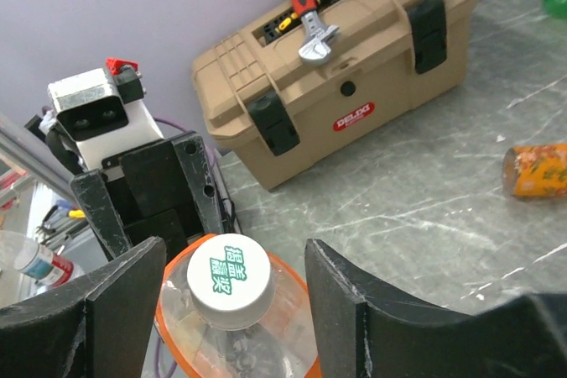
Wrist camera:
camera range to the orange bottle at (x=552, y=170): 17.3 inches.
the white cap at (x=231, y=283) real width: 1.1 inches.
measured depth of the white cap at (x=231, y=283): 5.0 inches.
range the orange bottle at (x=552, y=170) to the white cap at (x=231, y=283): 19.4 inches.
